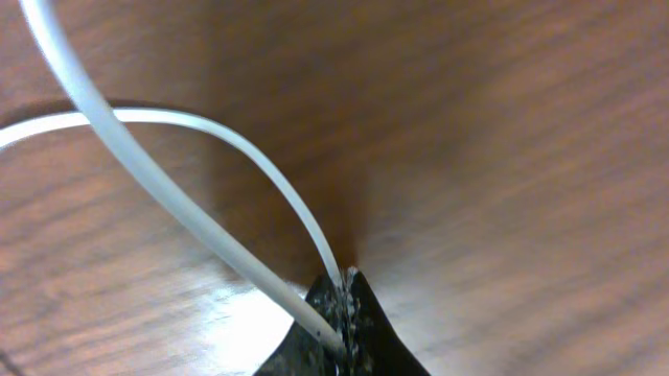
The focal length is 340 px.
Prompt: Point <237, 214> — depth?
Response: It's 3.7 in away.

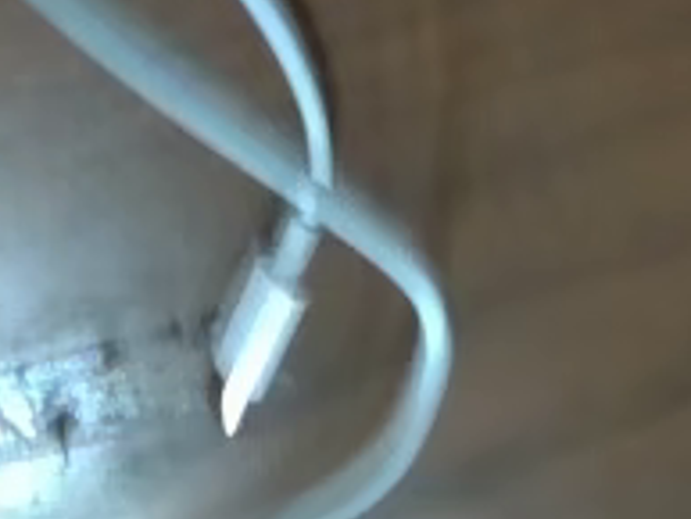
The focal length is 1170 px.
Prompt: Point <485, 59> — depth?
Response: It's 5.9 in away.

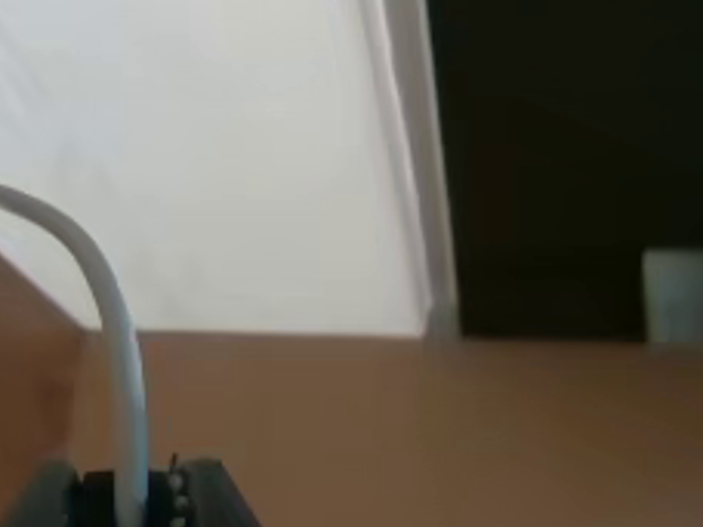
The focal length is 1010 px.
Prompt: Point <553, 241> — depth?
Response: It's 35.2 in away.

